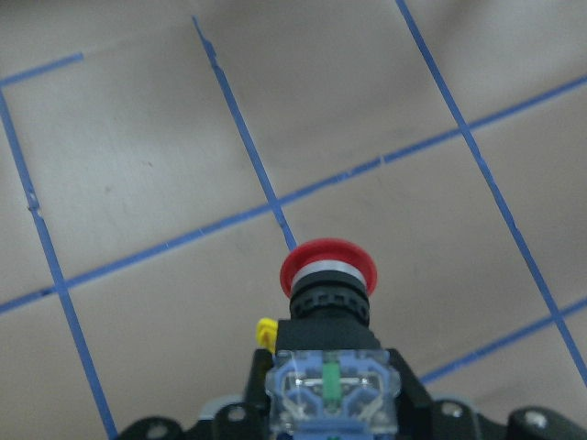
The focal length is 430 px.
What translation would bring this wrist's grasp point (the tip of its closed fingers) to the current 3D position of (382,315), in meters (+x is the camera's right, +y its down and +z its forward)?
(0.081, 0.045, 0.295)

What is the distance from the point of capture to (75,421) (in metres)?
0.42

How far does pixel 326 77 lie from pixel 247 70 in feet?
0.30

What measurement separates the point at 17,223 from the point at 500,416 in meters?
0.55

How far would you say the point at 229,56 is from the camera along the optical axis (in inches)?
19.50

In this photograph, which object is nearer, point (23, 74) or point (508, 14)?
point (23, 74)

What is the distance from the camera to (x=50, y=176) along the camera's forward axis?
0.46 metres

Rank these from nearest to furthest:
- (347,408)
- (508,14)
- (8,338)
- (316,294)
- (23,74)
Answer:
(347,408)
(316,294)
(8,338)
(23,74)
(508,14)

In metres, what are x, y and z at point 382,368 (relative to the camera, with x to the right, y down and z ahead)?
(0.025, 0.042, 0.121)

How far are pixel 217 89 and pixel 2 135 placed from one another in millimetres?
241

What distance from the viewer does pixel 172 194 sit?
465 millimetres

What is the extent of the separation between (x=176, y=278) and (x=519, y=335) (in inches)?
14.69

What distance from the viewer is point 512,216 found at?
1.580 ft

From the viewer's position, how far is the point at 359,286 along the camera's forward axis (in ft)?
0.52

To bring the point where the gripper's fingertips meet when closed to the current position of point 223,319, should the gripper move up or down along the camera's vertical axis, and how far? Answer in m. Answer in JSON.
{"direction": "down", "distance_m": 0.047}

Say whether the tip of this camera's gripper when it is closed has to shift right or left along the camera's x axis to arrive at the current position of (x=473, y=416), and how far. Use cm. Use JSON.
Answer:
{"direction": "right", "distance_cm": 3.2}

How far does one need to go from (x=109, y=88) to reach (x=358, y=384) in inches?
18.42

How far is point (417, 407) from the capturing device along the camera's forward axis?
11.4 cm

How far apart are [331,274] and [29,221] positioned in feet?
1.37

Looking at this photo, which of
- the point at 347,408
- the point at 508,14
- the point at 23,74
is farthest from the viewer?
the point at 508,14

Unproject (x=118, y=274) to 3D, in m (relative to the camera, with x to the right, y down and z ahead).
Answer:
(-0.186, 0.057, 0.449)

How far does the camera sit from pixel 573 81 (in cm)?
51.4

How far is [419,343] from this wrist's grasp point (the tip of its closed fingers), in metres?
0.33

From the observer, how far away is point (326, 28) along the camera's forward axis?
0.51 meters

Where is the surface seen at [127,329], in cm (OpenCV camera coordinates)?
(-17.3, 11.3, 44.0)

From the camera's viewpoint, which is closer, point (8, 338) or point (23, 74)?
point (8, 338)

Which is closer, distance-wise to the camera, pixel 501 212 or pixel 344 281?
pixel 344 281
